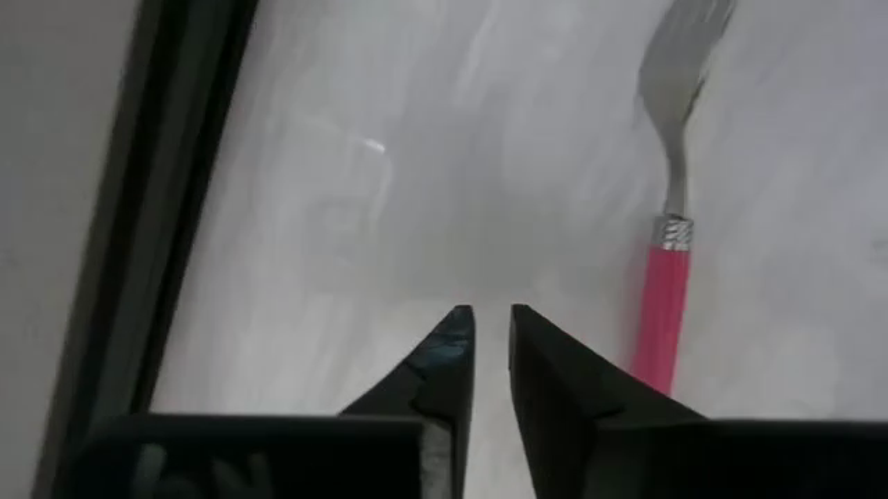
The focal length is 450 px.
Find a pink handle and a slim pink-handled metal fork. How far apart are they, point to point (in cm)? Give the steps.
Pink handle: pixel (668, 261), depth ≈ 13.4 cm
Slim pink-handled metal fork: pixel (688, 32), depth ≈ 12.5 cm
Offset in the image plane ≈ 6.4 cm
Depth offset = 13.4 - 12.5 = 0.9 cm
Straight-line distance = sqrt(offset in the image plane^2 + depth offset^2) = sqrt(6.4^2 + 0.9^2) = 6.5 cm
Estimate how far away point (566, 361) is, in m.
0.075
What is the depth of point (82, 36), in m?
0.124
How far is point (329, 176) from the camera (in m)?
0.134
